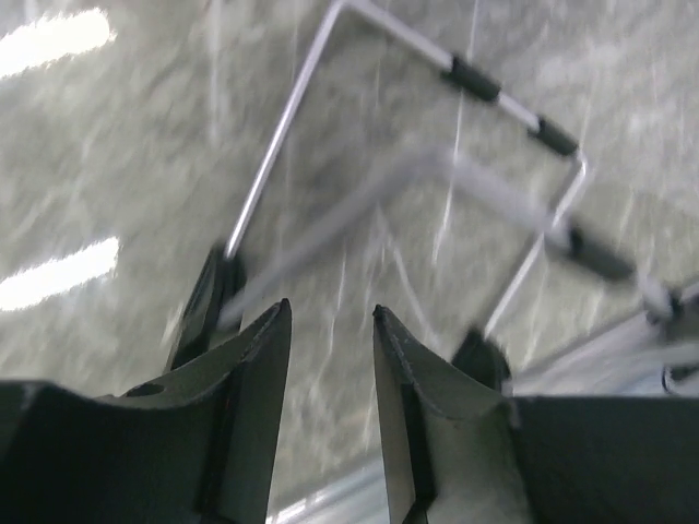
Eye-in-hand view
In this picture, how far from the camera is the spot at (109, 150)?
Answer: 0.151 m.
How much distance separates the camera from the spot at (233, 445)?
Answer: 0.078 m.
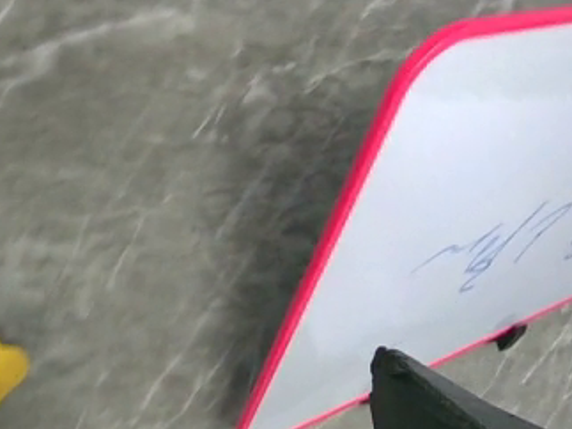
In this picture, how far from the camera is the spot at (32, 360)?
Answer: 0.362 m.
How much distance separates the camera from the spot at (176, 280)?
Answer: 0.415 m.
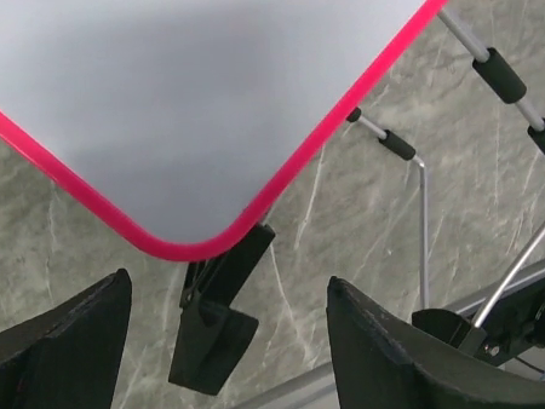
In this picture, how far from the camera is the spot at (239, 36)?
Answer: 0.146 m.
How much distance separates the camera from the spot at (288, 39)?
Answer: 0.151 m.
